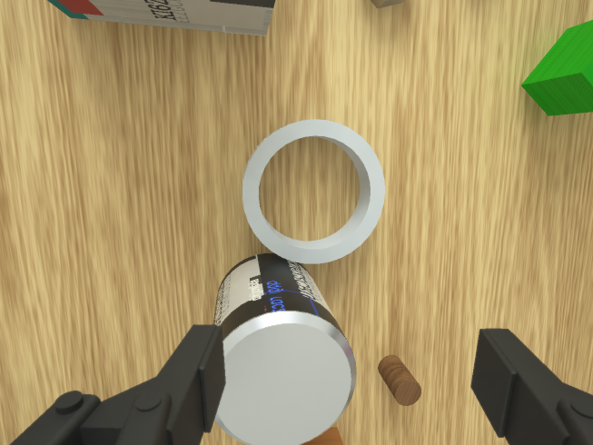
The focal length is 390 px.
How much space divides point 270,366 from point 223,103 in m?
0.170

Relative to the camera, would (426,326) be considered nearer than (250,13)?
No

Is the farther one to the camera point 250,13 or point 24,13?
point 24,13

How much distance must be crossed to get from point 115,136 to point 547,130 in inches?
12.54

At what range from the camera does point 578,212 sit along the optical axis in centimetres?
31.8

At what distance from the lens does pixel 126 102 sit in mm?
253

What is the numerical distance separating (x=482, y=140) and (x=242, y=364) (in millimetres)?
240

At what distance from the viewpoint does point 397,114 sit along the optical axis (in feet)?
0.919

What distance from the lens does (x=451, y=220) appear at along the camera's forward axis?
11.91 inches

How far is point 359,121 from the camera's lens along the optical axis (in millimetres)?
277

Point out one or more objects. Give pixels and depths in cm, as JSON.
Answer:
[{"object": "cylinder", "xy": [400, 380], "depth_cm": 28.5}, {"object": "can", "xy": [280, 355], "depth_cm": 18.2}, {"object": "block", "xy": [588, 66], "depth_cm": 23.7}]

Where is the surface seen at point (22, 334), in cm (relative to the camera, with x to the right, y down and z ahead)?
(-18.7, 7.6, 27.2)

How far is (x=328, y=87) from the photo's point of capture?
0.269 metres

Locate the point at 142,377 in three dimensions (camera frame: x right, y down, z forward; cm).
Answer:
(-11.3, 11.4, 29.0)

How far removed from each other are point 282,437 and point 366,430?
0.551 ft

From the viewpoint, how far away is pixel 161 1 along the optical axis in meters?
0.202

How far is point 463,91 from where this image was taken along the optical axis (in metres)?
0.284

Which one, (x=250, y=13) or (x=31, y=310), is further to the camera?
(x=31, y=310)
